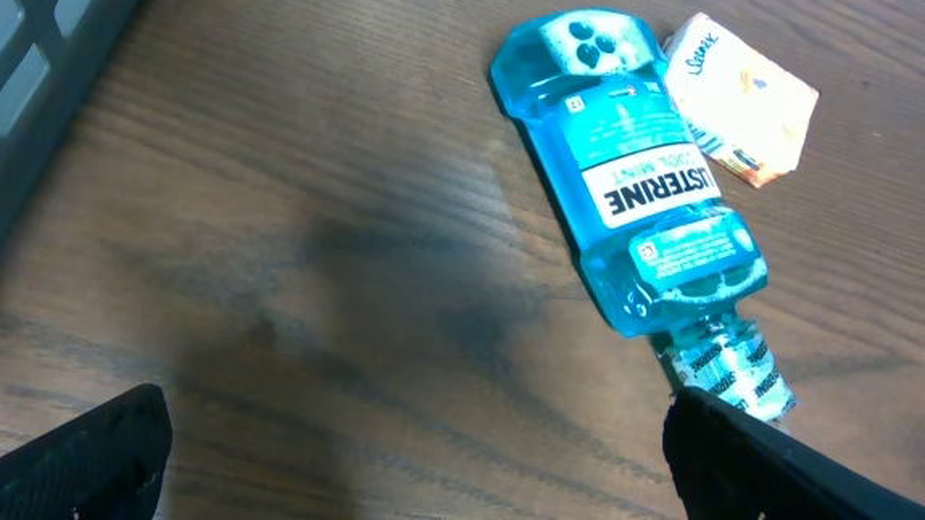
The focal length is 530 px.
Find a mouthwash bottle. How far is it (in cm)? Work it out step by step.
Pixel: (672, 263)
Opposite edges: (577, 257), (718, 188)
Size in the image = sqrt((718 - 577)**2 + (257 - 188)**2) = 157 px
Real size ~ 6.0 cm
Distance from the camera = focal length * real size / size in the image = 530 * 6.0 / 157 = 20.3 cm
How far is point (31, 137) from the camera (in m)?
0.162
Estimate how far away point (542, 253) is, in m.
0.217
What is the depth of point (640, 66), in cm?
21.4
